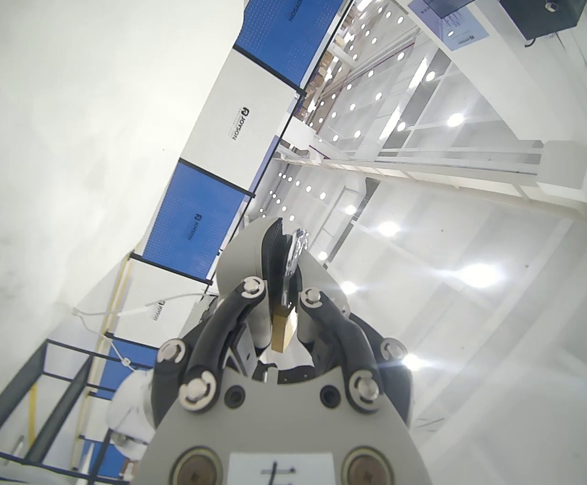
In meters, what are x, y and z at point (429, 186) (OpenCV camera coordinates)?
(2.996, -1.234, 4.925)

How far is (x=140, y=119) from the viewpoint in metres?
0.263

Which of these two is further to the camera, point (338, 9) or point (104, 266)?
point (338, 9)

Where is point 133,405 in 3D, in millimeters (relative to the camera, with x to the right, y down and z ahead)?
(-188, 193, 248)

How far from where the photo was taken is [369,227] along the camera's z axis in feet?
20.087

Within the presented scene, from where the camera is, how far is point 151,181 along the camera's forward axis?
0.434 m

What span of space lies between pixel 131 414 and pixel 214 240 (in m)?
3.090

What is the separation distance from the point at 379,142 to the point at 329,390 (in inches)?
273.88

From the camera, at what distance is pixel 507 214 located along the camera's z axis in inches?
149.95

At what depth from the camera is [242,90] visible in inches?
100.07

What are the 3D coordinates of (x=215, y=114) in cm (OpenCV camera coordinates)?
(-92.4, -151.3, 258.8)

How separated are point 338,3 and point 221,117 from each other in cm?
182.9

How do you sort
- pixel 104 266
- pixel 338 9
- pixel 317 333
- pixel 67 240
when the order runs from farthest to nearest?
1. pixel 338 9
2. pixel 104 266
3. pixel 67 240
4. pixel 317 333

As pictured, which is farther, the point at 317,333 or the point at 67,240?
the point at 67,240

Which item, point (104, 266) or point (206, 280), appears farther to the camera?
point (206, 280)

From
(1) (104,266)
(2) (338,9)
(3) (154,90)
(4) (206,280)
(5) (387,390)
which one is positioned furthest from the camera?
(4) (206,280)

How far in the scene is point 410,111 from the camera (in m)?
5.565

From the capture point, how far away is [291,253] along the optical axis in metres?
0.114

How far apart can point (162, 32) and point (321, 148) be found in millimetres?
7746

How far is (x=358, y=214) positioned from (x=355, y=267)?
1715 mm

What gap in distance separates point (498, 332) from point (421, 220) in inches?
96.08

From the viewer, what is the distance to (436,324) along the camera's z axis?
4.206m

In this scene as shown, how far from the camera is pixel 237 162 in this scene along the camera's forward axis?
284.2 centimetres
